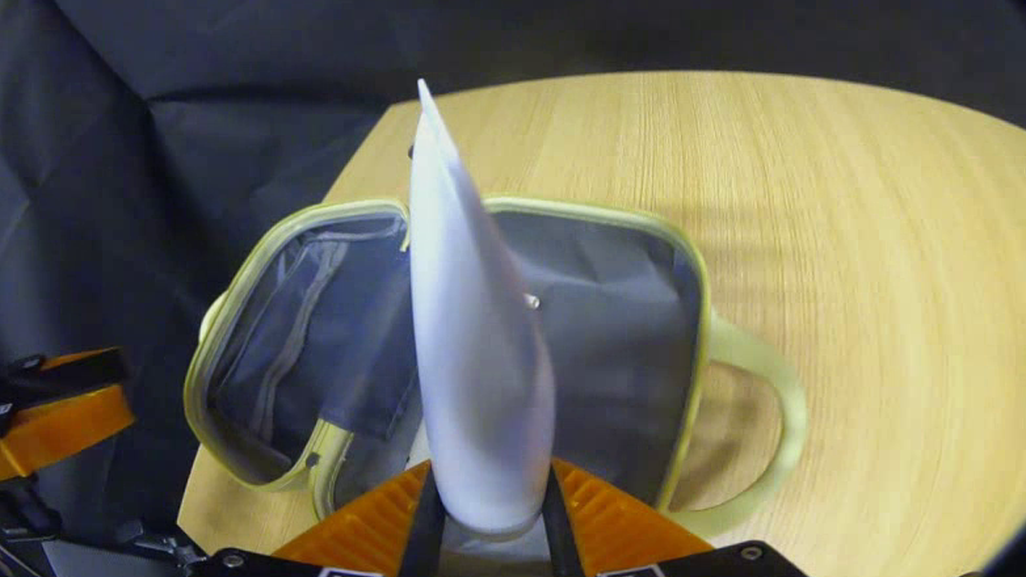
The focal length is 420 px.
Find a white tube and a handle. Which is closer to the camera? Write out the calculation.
White tube: pixel (483, 358), depth ≈ 10.5 cm
Handle: pixel (739, 348), depth ≈ 22.5 cm
Compare the depths: 10.5 < 22.5
Answer: white tube
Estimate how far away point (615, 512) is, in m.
0.10
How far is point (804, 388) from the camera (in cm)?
22.2
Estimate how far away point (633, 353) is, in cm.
29.6
